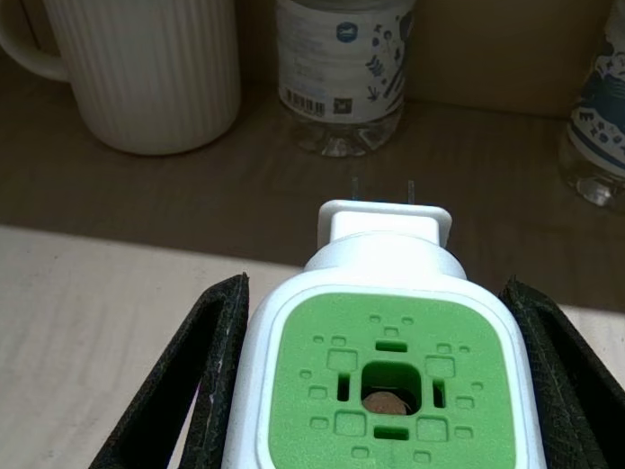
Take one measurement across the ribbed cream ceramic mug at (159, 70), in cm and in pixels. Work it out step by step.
Physical size ≈ 11.8 cm
Edge pixels: (31, 70), (238, 70)
Size in the image = 238 - 31 = 207 px
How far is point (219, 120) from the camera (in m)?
0.33
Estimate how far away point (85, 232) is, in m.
0.29
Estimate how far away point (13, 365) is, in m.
0.24
